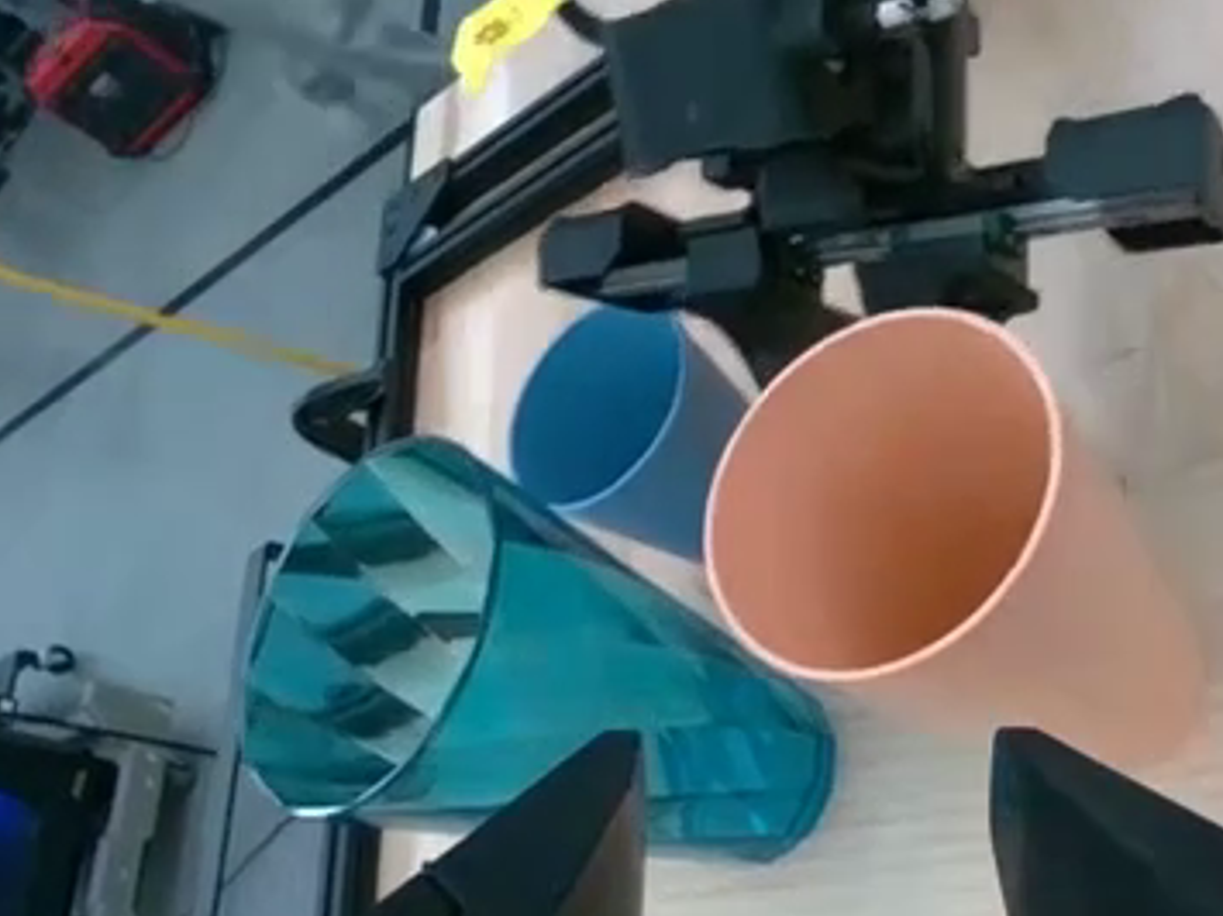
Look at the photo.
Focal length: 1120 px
From the viewpoint of someone facing the lens, which side is the blue cup at pixel (632, 408) on when compared to the orange cup at pixel (931, 569), left or right? Format: JSON

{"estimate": "right"}

Suppose the orange cup at pixel (931, 569) got nudged directly toward the blue cup at pixel (632, 408). Would it move to the right or left in the image? Format: JSON

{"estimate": "left"}

Would the orange cup at pixel (931, 569) need a longer hook than the blue cup at pixel (632, 408) to pull it in to the camera? Format: JSON

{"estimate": "no"}

If the picture were flipped upside down, would the blue cup at pixel (632, 408) be above the orange cup at pixel (931, 569)? Format: JSON

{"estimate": "no"}

Using a heat-style depth colormap where near is light and far is dark, would the blue cup at pixel (632, 408) or the orange cup at pixel (931, 569) be the darker patch? Answer the blue cup at pixel (632, 408) or the orange cup at pixel (931, 569). Format: JSON

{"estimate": "the blue cup"}

